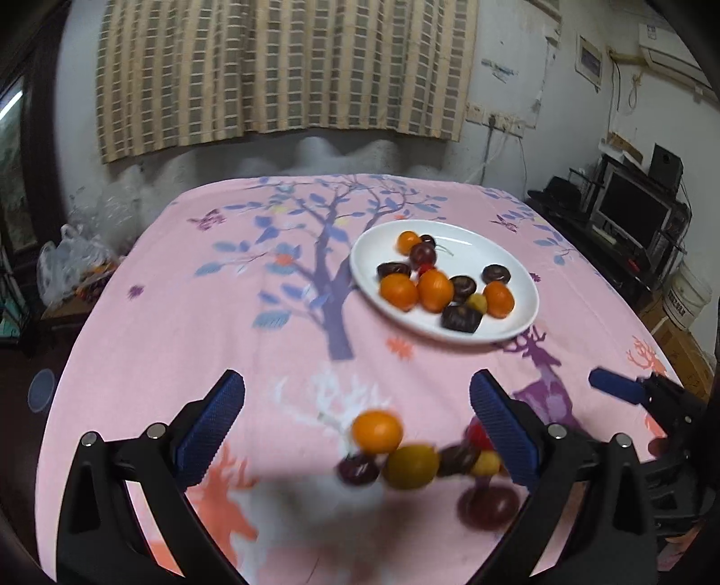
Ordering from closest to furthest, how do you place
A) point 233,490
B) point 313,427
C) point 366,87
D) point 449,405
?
point 233,490, point 313,427, point 449,405, point 366,87

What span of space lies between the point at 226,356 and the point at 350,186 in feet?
1.501

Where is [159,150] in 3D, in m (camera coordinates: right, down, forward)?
(-0.766, -0.567, 0.767)

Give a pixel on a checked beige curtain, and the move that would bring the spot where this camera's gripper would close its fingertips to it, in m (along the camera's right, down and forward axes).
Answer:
(279,68), offset (-0.234, -0.725, 0.474)

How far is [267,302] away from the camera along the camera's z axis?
307mm

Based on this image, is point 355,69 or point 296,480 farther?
point 355,69

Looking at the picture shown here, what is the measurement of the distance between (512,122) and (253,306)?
1.325 metres

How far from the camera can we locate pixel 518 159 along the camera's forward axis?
41.67 inches

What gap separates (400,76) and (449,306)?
2.915 feet

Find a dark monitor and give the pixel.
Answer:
(629, 214)

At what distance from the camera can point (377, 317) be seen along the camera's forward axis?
11.72 inches

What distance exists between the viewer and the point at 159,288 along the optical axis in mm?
296

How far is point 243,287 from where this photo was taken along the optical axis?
0.319 m

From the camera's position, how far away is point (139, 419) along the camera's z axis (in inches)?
6.78

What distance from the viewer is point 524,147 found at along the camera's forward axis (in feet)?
3.348

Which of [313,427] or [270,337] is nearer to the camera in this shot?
[313,427]

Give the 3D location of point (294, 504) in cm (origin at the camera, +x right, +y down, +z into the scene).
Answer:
(-4.5, 15.1, 15.5)

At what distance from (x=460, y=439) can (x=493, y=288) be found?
0.181 meters

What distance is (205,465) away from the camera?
0.067m
